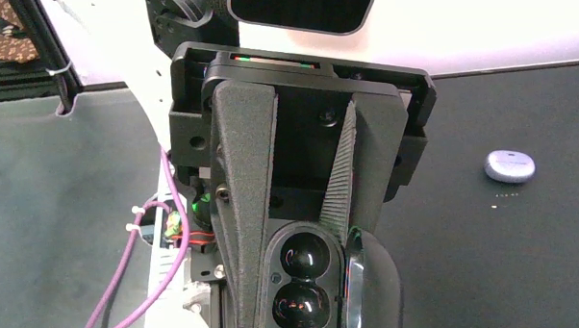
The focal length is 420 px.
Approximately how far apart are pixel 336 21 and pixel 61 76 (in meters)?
0.673

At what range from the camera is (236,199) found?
0.428 feet

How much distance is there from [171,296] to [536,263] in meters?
0.421

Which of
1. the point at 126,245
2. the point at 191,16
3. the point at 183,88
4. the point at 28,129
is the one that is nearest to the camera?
the point at 183,88

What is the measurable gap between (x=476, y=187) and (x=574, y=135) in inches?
7.86

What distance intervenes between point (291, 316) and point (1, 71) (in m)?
0.869

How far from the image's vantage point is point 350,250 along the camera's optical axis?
4.70 inches

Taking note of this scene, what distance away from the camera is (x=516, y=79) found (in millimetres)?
716

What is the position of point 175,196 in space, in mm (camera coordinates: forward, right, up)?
(438, -120, -35)

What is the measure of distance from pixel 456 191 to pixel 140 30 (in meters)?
0.426

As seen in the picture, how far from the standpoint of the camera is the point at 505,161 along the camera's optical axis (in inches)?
21.94

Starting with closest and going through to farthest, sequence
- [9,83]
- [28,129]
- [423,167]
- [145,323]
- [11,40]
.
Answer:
[145,323] → [423,167] → [28,129] → [9,83] → [11,40]

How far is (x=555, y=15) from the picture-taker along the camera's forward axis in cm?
73.8

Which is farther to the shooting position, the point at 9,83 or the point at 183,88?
the point at 9,83

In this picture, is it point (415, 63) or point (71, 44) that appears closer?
point (71, 44)

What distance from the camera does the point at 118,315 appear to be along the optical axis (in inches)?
17.52

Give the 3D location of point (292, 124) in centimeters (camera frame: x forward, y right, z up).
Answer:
(15.1, 0.1, 1.4)

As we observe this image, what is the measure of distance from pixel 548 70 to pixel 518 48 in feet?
0.238

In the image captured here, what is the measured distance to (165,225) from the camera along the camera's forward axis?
1.704 feet

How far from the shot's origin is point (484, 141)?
2.014ft

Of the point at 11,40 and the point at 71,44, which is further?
the point at 11,40

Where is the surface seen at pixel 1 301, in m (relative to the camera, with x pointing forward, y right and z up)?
(0.460, -0.326, -0.156)

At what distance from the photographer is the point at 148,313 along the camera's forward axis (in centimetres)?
44.6
